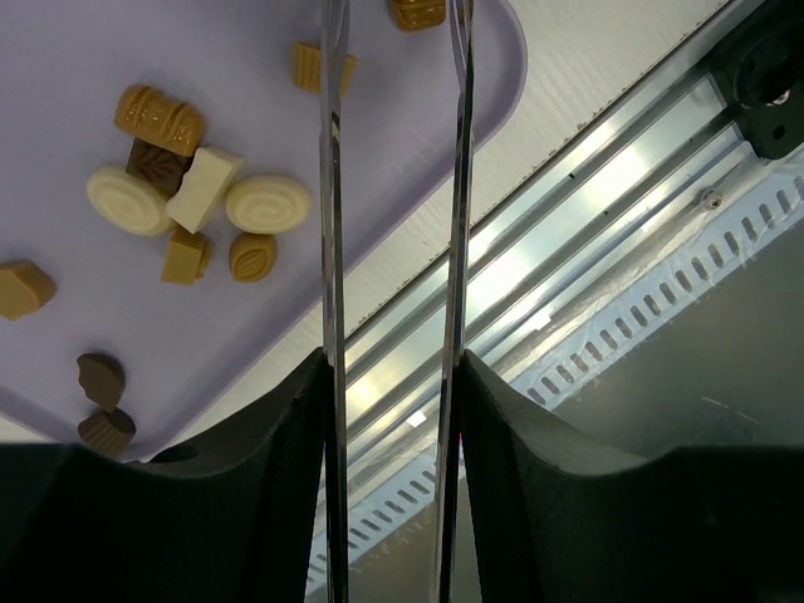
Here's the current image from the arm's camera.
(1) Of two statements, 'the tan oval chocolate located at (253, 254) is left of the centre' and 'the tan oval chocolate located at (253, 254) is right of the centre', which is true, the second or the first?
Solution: The first
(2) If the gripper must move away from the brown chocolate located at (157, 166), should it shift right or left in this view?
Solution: Right
